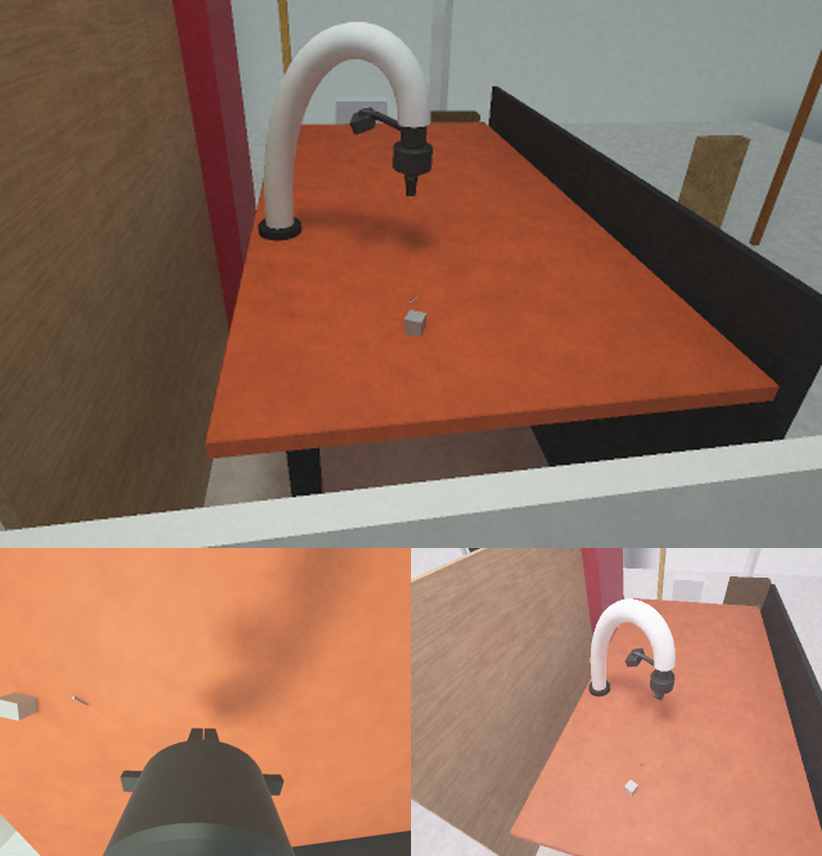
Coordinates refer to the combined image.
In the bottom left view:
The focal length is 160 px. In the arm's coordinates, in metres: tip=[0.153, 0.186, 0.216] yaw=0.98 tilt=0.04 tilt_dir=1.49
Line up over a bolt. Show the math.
Bolt: at (78, 699)
Going straight down, the gripper lands at: (202, 693)
Error right in the picture ≈ -0.193 m
Error up in the picture ≈ -0.012 m
Picture right, in the arm's axes = (cos(yaw), sin(yaw)) = (cos(0.98), sin(0.98)) = (0.557, 0.830)
Picture up, in the arm's axes = (-sin(yaw), cos(yaw)) = (-0.830, 0.557)
Move = error right × picture right + error up × picture up = -0.193 × (0.557, 0.830) + (-0.012) × (-0.830, 0.557) = (-0.098, -0.167) m
New position = tip + move = (0.153, 0.186) + (-0.098, -0.167) = (0.055, 0.019) m
Length of the move = √((-0.098)² + (-0.167)²) = 0.194 m
Lined up to begin with (within 0.02 m)? 0.194 ≥ 0.02, so no
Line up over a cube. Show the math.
Cube: at (17, 706)
Going straight down, the gripper lands at: (202, 693)
Error right in the picture ≈ -0.259 m
Error up in the picture ≈ -0.014 m
Picture right, in the arm's axes = (cos(yaw), sin(yaw)) = (cos(0.98), sin(0.98)) = (0.557, 0.830)
Picture up, in the arm's axes = (-sin(yaw), cos(yaw)) = (-0.830, 0.557)
Move = error right × picture right + error up × picture up = -0.259 × (0.557, 0.830) + (-0.014) × (-0.830, 0.557) = (-0.133, -0.223) m
New position = tip + move = (0.153, 0.186) + (-0.133, -0.223) = (0.020, -0.037) m
Length of the move = √((-0.133)² + (-0.223)²) = 0.260 m
Lined up to begin with (within 0.02 m)? 0.260 ≥ 0.02, so no
